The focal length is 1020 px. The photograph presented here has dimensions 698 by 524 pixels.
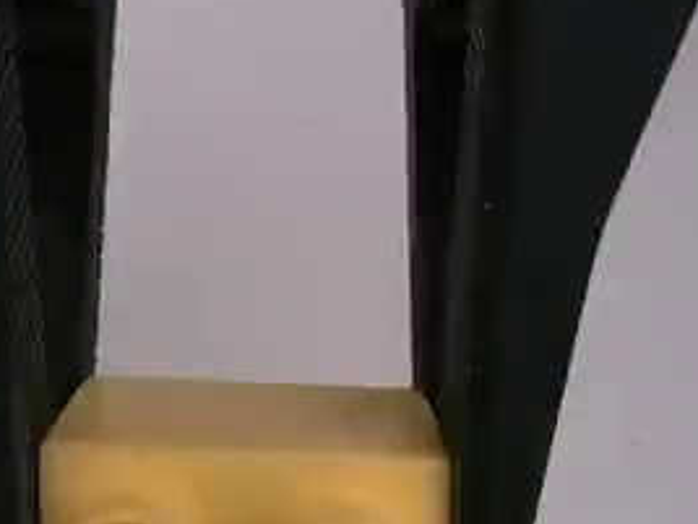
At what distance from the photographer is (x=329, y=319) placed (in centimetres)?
31.7

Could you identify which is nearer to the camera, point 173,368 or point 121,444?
point 121,444

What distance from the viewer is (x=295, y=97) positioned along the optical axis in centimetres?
37.0

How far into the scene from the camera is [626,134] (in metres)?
0.07

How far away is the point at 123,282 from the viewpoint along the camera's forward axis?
0.31 m

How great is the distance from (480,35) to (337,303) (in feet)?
0.83

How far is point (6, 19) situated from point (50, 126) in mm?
31

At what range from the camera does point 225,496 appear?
0.07 m

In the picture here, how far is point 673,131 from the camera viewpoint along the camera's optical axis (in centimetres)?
38.8

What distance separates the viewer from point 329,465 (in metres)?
0.08

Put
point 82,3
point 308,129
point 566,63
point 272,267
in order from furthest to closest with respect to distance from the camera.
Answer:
point 308,129 > point 272,267 > point 82,3 > point 566,63

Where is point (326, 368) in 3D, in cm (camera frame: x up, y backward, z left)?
(-3.2, -30.6, 0.7)

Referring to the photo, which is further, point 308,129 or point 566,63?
point 308,129

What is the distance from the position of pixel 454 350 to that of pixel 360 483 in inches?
0.48

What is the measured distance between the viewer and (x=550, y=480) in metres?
0.30

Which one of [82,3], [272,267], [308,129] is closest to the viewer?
[82,3]

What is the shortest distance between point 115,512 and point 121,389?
0.70 inches

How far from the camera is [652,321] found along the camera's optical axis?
33.7 cm

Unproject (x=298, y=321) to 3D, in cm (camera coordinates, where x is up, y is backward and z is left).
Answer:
(-1.9, -31.5, 1.6)

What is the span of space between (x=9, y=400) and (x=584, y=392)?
266 millimetres

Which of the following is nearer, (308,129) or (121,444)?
(121,444)

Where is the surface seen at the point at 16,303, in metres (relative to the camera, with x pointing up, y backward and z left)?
(-0.003, -0.072, 0.024)

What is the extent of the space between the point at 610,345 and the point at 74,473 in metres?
0.27
